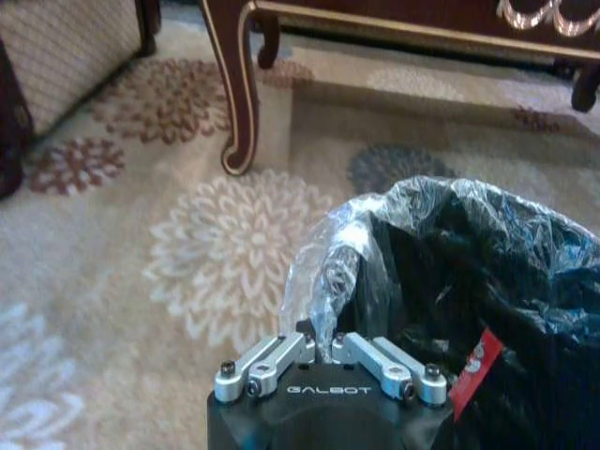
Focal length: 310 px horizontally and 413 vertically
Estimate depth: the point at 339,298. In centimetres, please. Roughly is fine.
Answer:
18
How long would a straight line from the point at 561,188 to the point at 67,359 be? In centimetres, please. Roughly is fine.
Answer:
127
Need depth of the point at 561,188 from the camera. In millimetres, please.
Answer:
935
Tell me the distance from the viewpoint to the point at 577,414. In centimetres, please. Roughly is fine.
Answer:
21
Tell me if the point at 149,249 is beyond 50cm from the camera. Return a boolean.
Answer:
True
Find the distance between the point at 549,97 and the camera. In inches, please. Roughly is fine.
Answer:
59
